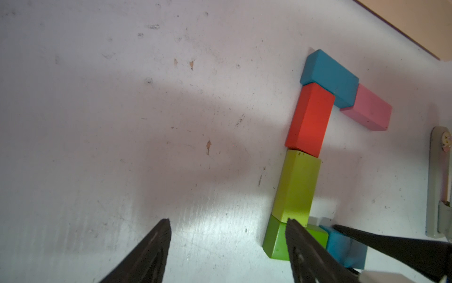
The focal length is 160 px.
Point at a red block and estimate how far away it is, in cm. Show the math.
Position in the image: (316, 100)
Opposite edges: (301, 151), (320, 86)
Size in the image = sqrt((320 - 301)**2 + (151 - 86)**2) = 68 px
Real size ~ 5.9 cm
Distance from the camera = focal length * real size / size in the image = 160 * 5.9 / 68 = 13.9 cm
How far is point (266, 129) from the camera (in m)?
0.14
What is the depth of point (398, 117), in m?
0.21
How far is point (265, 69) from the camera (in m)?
0.14
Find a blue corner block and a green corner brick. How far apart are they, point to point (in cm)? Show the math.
Blue corner block: pixel (324, 72), depth ~ 14.9 cm
Green corner brick: pixel (294, 197), depth ~ 13.8 cm
Gap in the image plane ~ 11.2 cm
Depth gap = 14.9 - 13.8 = 1.1 cm
Total distance = sqrt(gap in the image plane**2 + depth gap**2) = sqrt(11.2**2 + 1.1**2) = 11.3 cm
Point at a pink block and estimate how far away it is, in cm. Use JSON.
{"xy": [371, 110], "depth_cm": 16.9}
